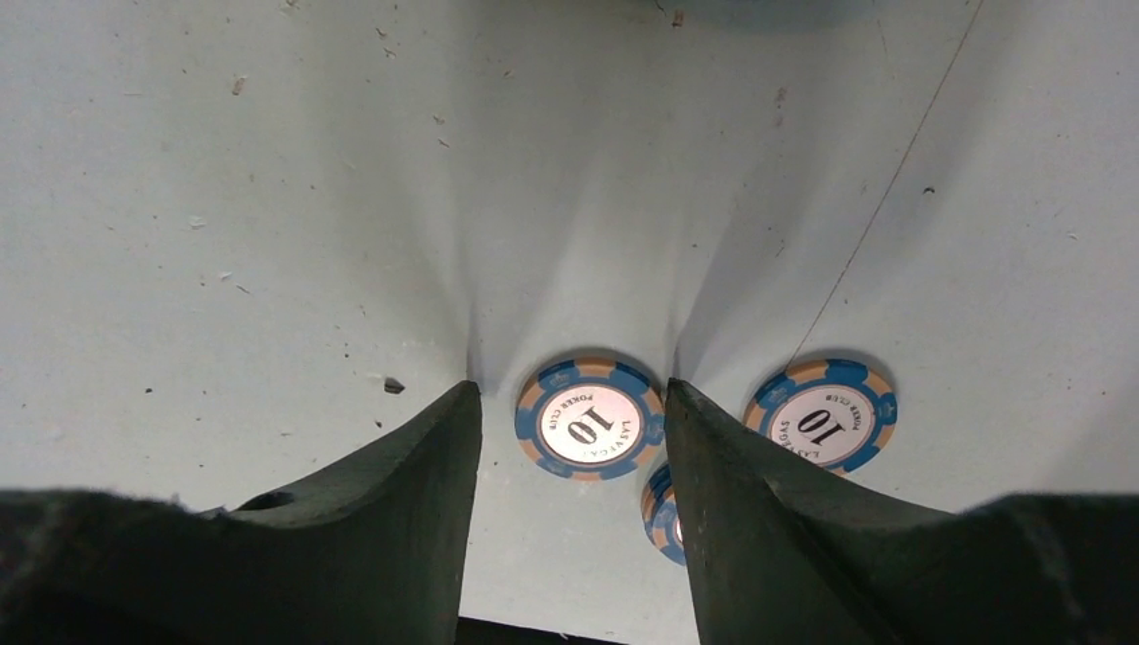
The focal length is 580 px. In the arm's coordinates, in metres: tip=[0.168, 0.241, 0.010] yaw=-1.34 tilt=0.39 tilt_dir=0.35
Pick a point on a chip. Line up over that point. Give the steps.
Chip: at (824, 409)
Where the gripper would land: (572, 391)
Offset right in the picture ≈ 0.067 m
Offset up in the picture ≈ -0.005 m
Picture right, in the arm's axes = (cos(yaw), sin(yaw)) = (cos(-1.34), sin(-1.34)) = (0.229, -0.973)
Picture up, in the arm's axes = (-sin(yaw), cos(yaw)) = (0.973, 0.229)
Move = offset right × picture right + offset up × picture up = 0.067 × (0.229, -0.973) + (-0.005) × (0.973, 0.229) = (0.010, -0.066) m
Target = tip + move = (0.168, 0.241) + (0.010, -0.066) = (0.178, 0.175) m
Length of the move = √(0.010² + (-0.066)²) = 0.067 m
Already lined up (within 0.02 m)? 0.067 ≥ 0.02, so no
